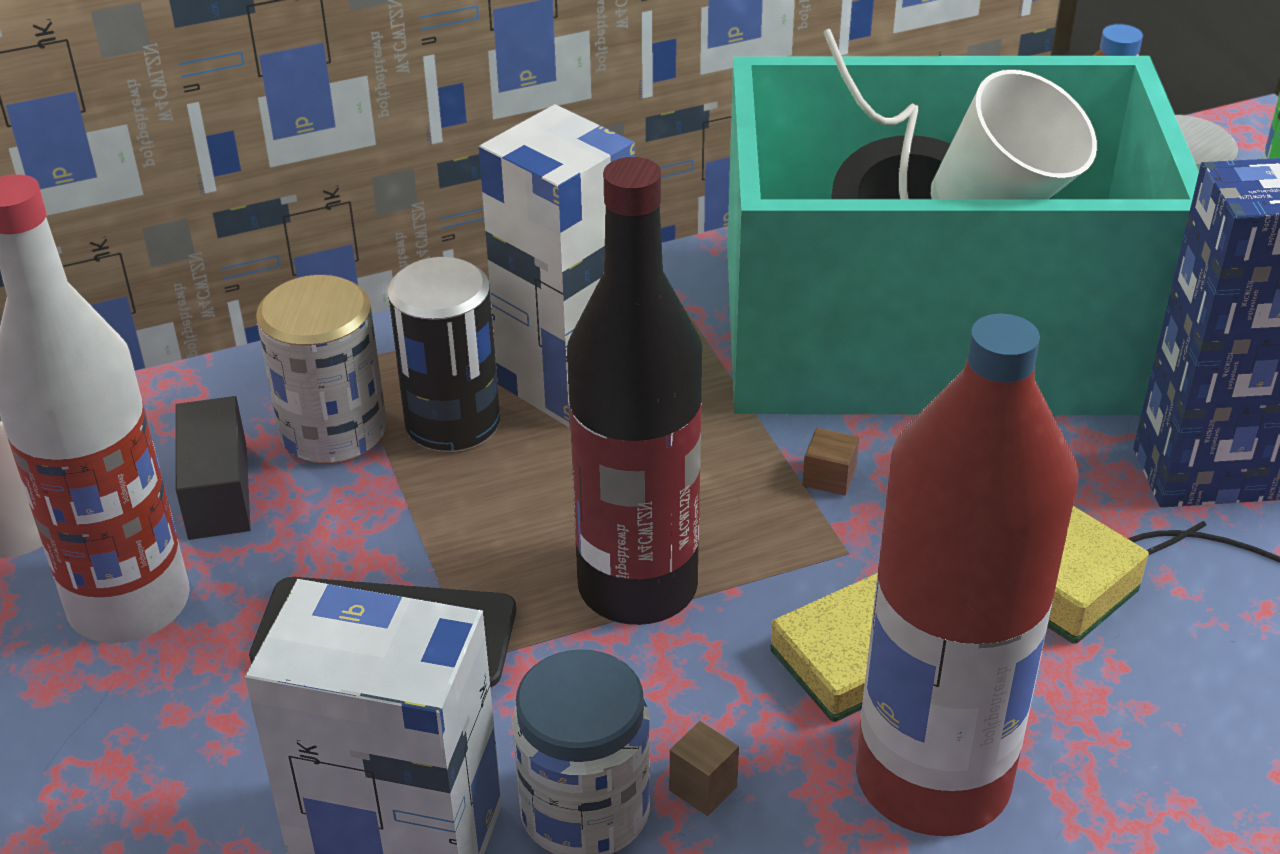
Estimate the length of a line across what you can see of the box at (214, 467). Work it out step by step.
Real size ≈ 4.5 cm
Endpoints: (176, 469), (247, 466)
Size in pixels = √((247 - 176)² + (469 - 466)²) = 71 px
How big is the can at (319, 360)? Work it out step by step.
Real size ≈ 12.6 cm
Endpoints: (308, 276), (334, 462)
Size in pixels = √((334 - 308)² + (462 - 276)²) = 188 px
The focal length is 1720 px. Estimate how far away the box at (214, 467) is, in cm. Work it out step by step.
Depth = focal length · real size / size in pixels = 1720 · 4.5 / 71 = 109.0 cm
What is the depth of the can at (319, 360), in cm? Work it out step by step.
Depth = focal length · real size / size in pixels = 1720 · 12.6 / 188 = 115.3 cm
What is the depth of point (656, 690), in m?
1.018
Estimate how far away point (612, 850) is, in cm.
92.3
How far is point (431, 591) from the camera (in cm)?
106.9
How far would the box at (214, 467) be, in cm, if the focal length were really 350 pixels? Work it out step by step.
Depth = focal length · real size / size in pixels = 350 · 4.5 / 71 = 22.2 cm
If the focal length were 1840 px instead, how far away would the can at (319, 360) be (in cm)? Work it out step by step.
Depth = focal length · real size / size in pixels = 1840 · 12.6 / 188 = 123.3 cm
